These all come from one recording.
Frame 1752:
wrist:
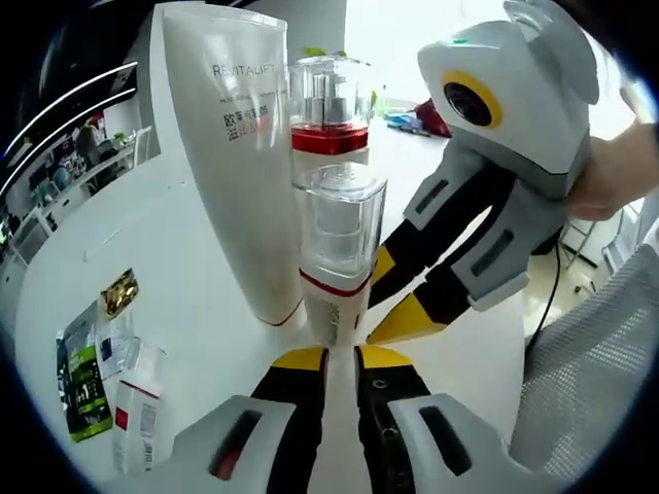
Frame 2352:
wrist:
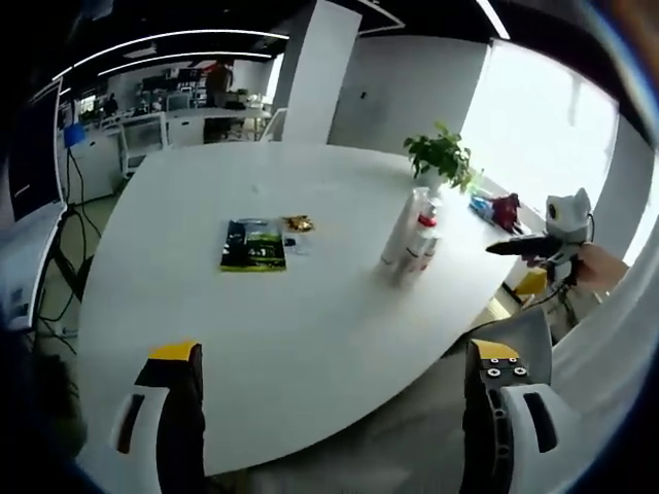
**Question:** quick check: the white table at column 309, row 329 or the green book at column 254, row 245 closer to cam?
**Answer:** The white table

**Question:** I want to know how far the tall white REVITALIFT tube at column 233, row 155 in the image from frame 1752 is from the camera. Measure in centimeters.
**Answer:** Around 5.8 centimetres

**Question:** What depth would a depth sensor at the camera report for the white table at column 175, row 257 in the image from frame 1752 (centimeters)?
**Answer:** Around 20.5 centimetres

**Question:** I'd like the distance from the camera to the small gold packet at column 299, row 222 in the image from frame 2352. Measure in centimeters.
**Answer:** Around 49.5 centimetres

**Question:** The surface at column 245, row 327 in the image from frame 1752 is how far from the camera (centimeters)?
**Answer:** Around 15.2 centimetres

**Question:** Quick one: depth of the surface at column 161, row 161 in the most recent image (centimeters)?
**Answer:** Around 63.3 centimetres

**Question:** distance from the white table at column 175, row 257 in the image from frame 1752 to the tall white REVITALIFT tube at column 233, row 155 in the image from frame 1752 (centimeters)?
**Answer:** Around 21.7 centimetres

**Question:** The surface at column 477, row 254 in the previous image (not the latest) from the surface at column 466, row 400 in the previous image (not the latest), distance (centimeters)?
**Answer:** Around 11.1 centimetres

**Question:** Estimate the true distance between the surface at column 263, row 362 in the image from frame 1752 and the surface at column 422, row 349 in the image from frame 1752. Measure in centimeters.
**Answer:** Around 11.6 centimetres

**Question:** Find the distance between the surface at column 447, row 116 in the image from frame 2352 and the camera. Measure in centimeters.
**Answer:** Around 203.4 centimetres

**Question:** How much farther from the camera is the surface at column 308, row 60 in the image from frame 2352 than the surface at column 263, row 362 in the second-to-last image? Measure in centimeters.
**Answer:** 187.0 centimetres

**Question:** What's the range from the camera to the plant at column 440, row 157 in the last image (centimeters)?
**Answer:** Around 90.2 centimetres

